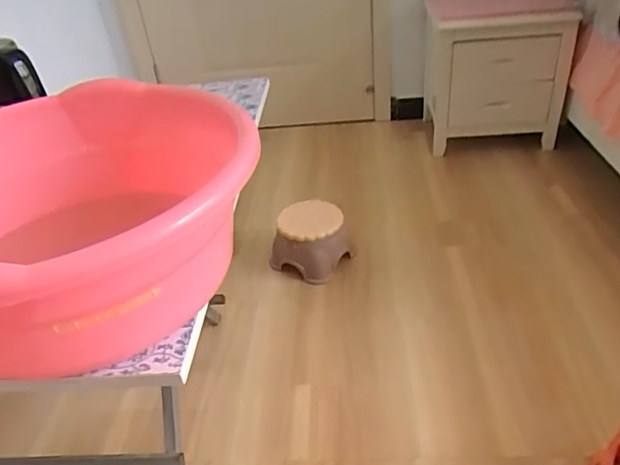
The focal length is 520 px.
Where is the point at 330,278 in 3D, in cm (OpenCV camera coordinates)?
(5.8, 12.8, 145.0)

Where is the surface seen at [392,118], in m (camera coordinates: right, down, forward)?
(0.341, -0.472, 2.167)

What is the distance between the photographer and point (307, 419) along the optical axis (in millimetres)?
1166

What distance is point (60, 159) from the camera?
2.031 feet

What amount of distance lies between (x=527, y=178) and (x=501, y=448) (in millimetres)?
1103

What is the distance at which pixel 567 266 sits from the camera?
146.7 cm

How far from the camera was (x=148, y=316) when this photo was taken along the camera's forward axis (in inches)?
18.34

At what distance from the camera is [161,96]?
0.644 m

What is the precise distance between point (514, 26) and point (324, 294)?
1064mm

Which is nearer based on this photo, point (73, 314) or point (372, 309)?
point (73, 314)

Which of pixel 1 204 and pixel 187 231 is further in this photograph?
pixel 1 204

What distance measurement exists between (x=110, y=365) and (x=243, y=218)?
1068 millimetres

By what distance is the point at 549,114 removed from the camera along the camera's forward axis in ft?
6.186

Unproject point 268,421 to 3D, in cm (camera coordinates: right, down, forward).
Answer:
(-9.3, 42.8, 117.5)

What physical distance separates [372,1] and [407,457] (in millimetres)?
1727

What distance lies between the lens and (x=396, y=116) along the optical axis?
2.161m

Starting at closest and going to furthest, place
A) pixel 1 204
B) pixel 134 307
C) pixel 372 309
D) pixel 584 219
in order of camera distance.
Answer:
pixel 134 307, pixel 1 204, pixel 372 309, pixel 584 219

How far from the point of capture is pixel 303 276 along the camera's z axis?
1.434 metres

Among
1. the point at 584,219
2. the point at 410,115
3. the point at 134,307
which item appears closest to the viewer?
the point at 134,307

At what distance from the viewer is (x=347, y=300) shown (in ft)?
4.653

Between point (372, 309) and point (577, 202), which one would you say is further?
point (577, 202)

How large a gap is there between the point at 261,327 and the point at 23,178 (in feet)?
2.736

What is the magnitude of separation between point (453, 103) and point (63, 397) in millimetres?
1513
